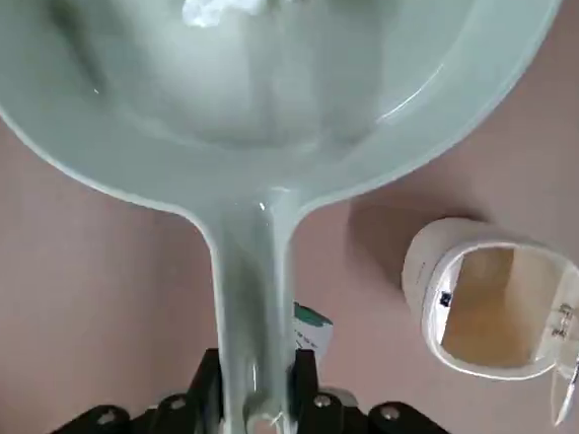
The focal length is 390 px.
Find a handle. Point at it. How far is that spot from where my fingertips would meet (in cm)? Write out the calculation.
Where the fingertips would meet: pixel (262, 365), depth ≈ 15.6 cm
Handle: pixel (247, 233), depth ≈ 15.2 cm
Ahead = object depth − fingertip depth = 15.2 − 15.6 = -0.4 cm
Right of the fingertips ≈ -0.6 cm
Down from the fingertips ≈ -5.2 cm
Total distance = √(ahead² + right² + down²) = √((-0.4)² + (-0.6)² + (-5.2)²) = 5.2 cm
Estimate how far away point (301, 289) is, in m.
0.492
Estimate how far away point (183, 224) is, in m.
0.490
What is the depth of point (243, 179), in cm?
17.2
